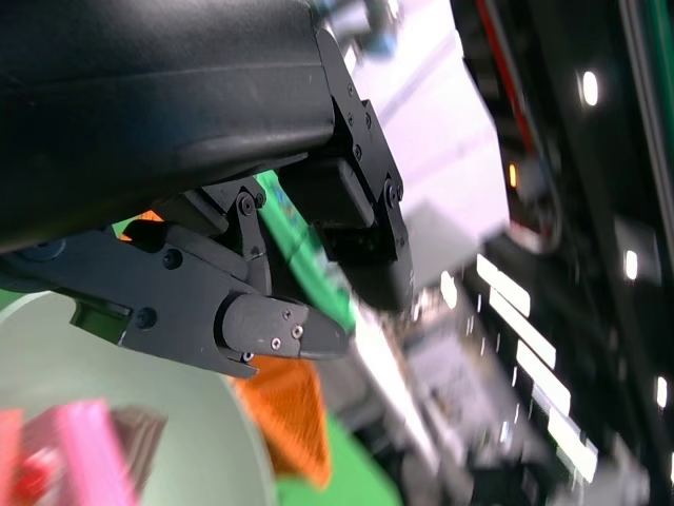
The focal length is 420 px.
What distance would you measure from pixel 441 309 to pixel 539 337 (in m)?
1.360

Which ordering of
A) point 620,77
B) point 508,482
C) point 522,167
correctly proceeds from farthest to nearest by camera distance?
point 522,167, point 620,77, point 508,482

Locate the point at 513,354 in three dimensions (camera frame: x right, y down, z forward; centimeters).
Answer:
(209.6, 124.2, 507.0)

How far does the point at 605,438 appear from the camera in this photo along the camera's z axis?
4862mm

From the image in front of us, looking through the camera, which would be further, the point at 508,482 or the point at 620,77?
the point at 620,77

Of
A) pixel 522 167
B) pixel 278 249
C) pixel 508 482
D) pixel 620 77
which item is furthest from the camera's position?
pixel 522 167

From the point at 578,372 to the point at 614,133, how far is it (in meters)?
3.185

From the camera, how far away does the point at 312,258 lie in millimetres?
1086

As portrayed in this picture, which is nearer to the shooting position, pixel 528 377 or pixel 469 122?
pixel 469 122

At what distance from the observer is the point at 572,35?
9.540ft

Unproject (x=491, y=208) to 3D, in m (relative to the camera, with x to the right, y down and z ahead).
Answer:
(0.881, -0.273, 2.458)

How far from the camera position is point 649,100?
2520mm

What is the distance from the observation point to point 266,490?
272 millimetres

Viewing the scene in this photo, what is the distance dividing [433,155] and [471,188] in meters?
0.331

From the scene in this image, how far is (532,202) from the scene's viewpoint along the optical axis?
4.653 metres

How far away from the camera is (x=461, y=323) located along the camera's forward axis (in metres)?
5.133

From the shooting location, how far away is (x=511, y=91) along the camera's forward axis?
12.373ft

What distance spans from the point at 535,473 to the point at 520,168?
3.364 metres

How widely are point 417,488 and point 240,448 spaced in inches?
71.30

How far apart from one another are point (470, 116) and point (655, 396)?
160.06 inches

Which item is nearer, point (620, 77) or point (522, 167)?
point (620, 77)

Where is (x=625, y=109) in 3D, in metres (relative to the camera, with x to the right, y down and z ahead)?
(2.093, -1.076, 3.028)

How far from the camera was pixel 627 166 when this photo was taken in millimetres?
3300
